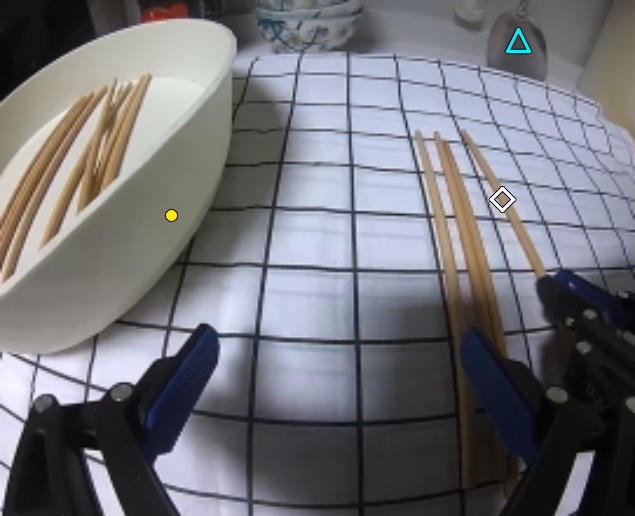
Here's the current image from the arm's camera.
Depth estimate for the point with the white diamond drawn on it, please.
19.2 centimetres or so.
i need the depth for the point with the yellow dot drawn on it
I'd say 12.5 centimetres.
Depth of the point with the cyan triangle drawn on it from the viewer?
24.3 centimetres, roughly.
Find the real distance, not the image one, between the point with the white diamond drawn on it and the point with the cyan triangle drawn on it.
I'd say 23.6 centimetres.
